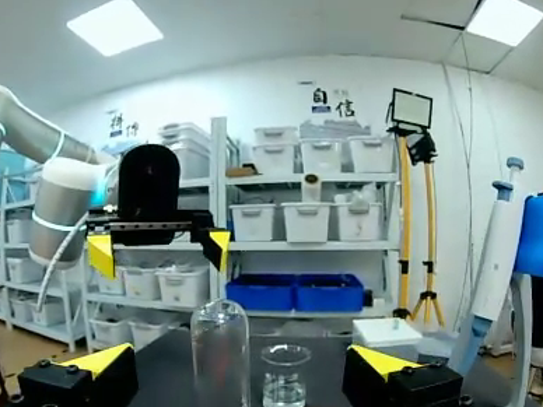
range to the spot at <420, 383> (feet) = 0.2
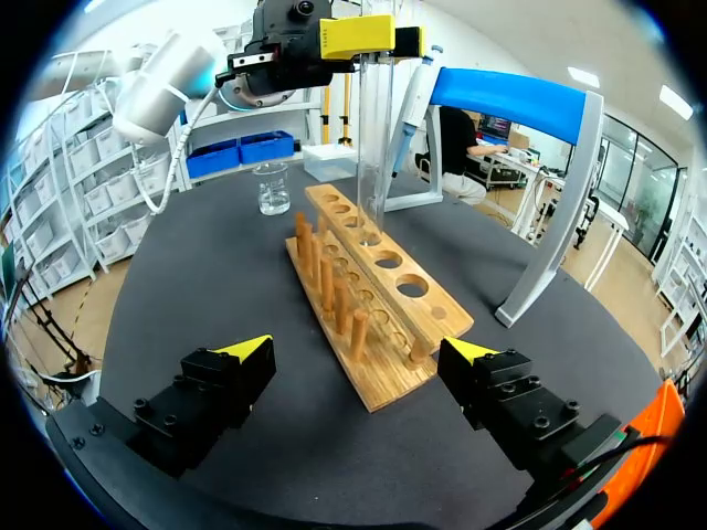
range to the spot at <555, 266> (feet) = 0.8
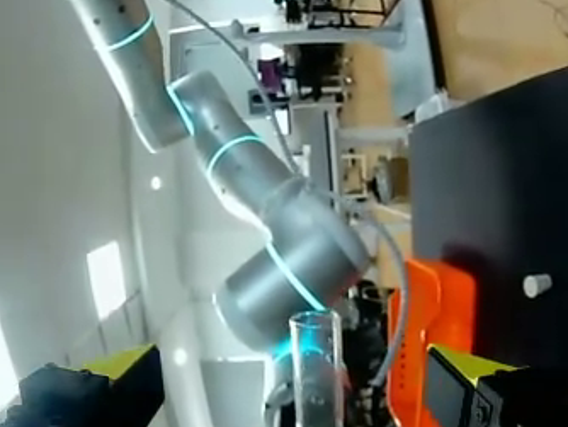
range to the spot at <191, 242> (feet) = 17.3
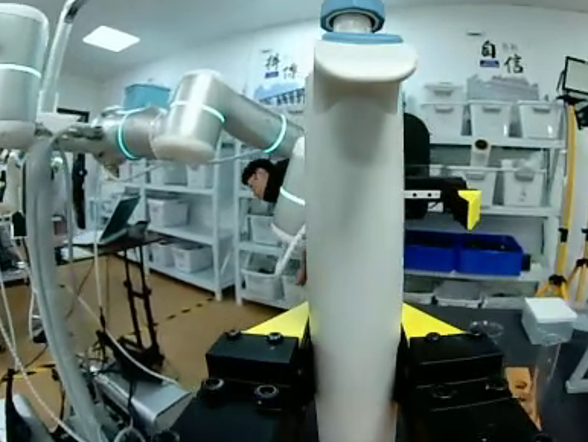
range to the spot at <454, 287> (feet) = 6.6
